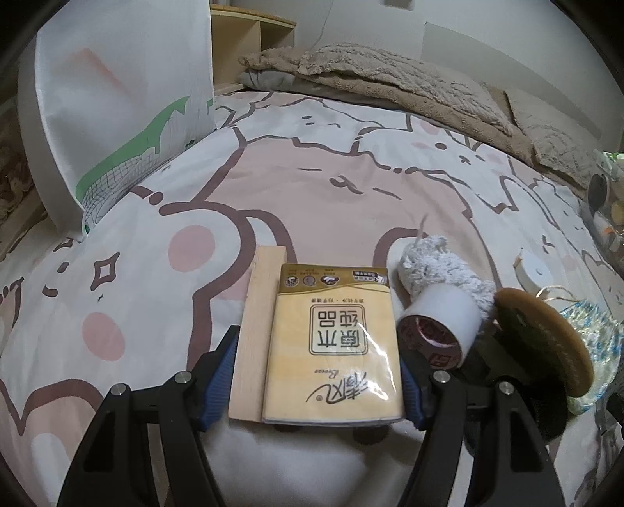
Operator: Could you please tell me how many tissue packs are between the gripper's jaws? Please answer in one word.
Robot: One
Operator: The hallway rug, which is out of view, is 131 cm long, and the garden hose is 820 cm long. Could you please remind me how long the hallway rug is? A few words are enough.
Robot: It is 131 cm long.
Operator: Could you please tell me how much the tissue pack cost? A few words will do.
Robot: Sorry, the photo can't show that.
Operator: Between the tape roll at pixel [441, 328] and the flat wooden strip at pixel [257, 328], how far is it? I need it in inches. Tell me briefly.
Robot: Around 3.5 inches, point to point.
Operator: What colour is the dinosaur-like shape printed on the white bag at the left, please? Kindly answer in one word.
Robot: Green
